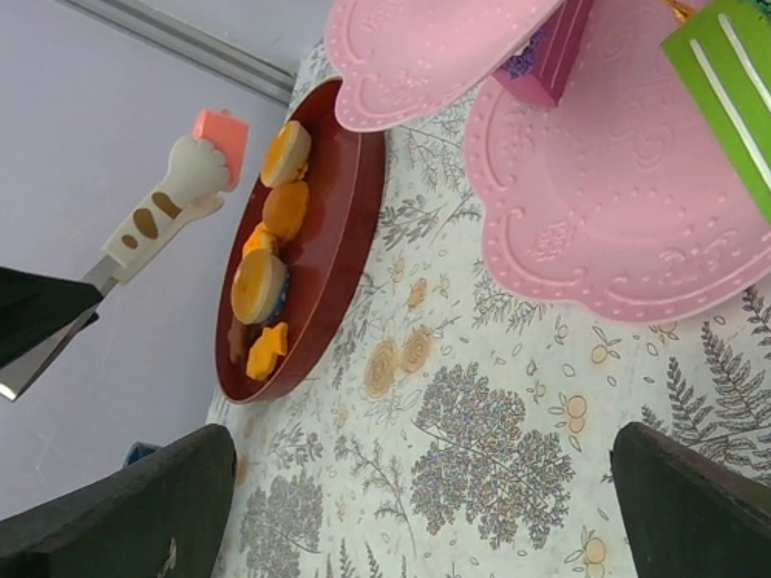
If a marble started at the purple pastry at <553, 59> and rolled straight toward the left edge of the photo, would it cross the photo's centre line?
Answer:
yes
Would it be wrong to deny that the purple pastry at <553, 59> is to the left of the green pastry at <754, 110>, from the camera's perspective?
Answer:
yes
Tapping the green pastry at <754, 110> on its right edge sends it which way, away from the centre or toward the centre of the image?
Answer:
toward the centre
